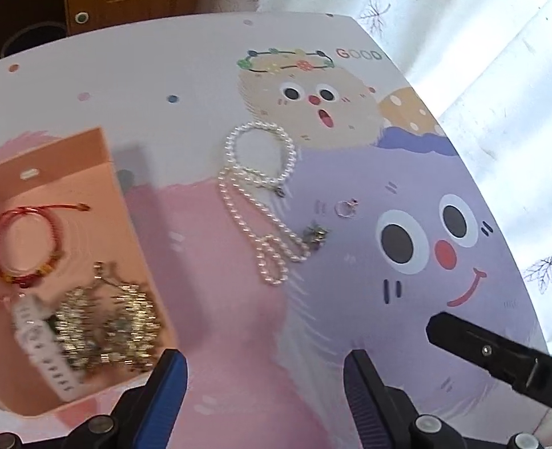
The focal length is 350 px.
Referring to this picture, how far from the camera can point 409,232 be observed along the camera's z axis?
345mm

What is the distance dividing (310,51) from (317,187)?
217 mm

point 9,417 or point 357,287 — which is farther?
point 357,287

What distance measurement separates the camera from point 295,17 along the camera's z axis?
1.494ft

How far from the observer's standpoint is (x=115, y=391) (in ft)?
0.673

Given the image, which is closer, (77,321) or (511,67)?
(77,321)

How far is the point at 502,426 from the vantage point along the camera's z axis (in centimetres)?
29.0

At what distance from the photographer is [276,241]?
0.959ft

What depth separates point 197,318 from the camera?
24.8 cm

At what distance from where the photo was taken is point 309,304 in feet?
0.917

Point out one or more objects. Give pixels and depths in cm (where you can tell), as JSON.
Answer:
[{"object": "white watch", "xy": [41, 351], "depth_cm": 15.7}, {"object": "white pearl necklace", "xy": [268, 212]}, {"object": "red cord bracelet", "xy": [25, 243]}, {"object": "small ring", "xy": [343, 207]}, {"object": "small charm", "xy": [315, 236], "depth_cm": 30.3}]

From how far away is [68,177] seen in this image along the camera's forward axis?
0.256 m

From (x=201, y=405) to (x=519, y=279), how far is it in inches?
16.46

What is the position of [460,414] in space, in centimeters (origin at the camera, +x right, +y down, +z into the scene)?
(19.0, 18.6, 28.0)

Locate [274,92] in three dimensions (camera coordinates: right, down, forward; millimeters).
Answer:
(-1, -146, 369)

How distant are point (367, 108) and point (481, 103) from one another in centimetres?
15.1

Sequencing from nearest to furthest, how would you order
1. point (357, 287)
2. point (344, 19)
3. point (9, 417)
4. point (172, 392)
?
point (172, 392)
point (9, 417)
point (357, 287)
point (344, 19)

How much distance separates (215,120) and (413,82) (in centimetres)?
31.9
